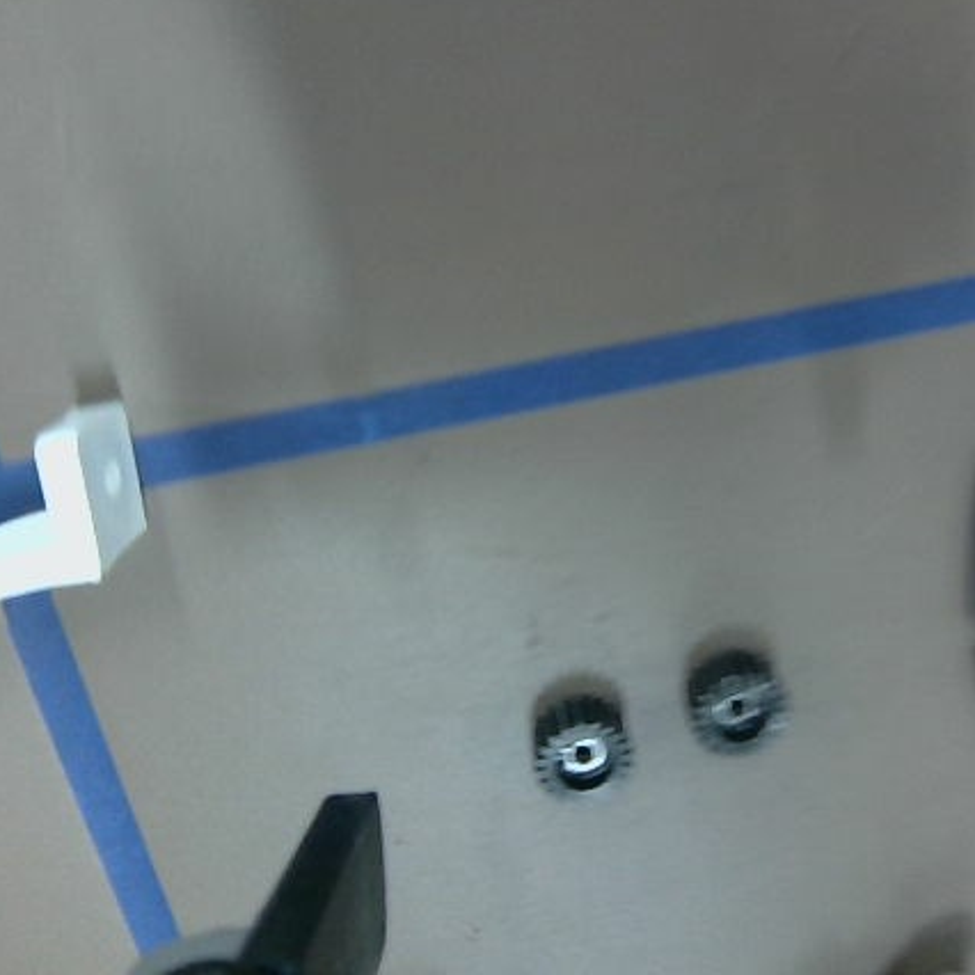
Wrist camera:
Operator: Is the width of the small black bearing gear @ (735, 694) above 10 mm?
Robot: yes
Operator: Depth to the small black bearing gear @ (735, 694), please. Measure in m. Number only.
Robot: 0.273
